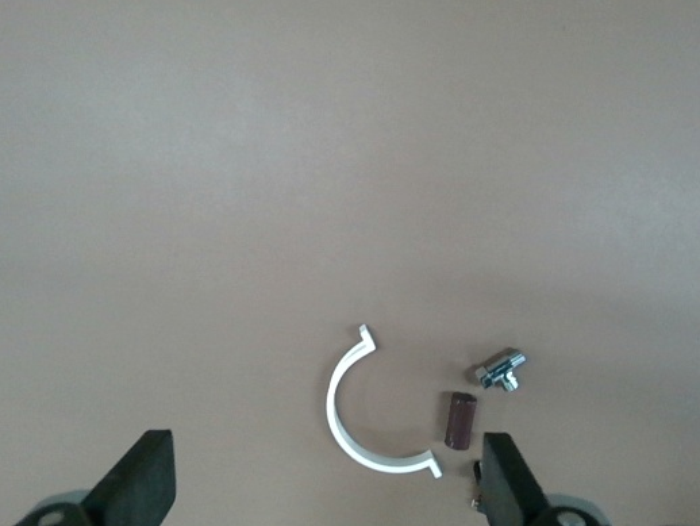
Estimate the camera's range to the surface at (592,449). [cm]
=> roughly 62.8 centimeters
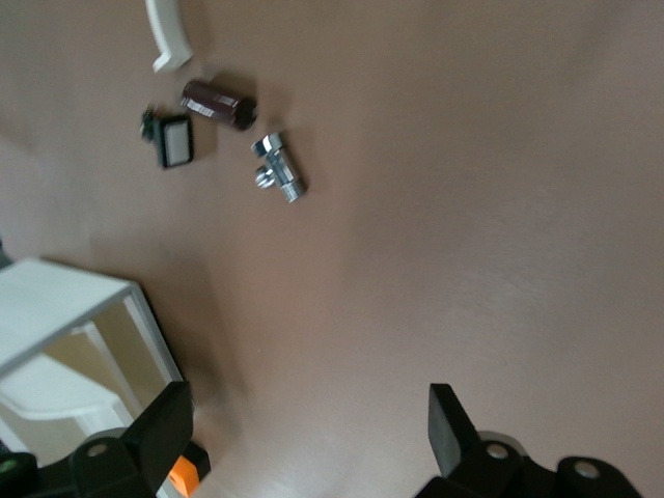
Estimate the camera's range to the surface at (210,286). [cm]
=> roughly 51.6 centimeters
